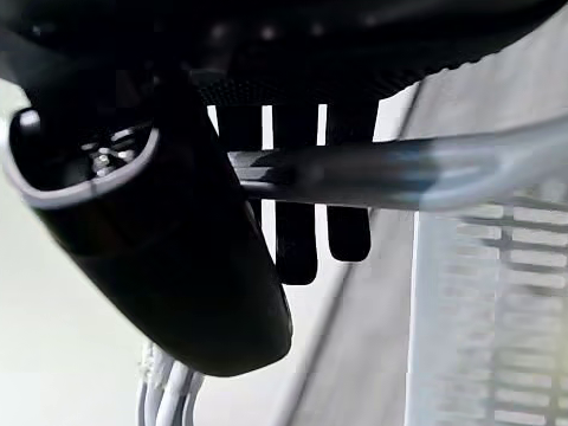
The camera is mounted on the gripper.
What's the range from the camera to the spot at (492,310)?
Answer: 23.3 centimetres
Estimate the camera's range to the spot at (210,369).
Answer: 7.4 centimetres
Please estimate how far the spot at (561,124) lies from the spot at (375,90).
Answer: 4.8 centimetres
